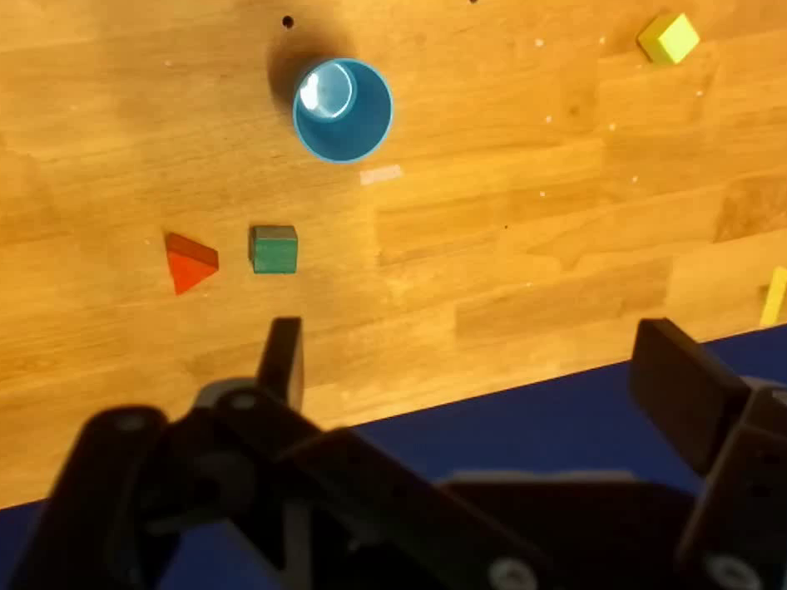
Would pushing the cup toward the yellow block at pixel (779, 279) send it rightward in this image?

yes

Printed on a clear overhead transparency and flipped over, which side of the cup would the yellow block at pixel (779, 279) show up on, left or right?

left

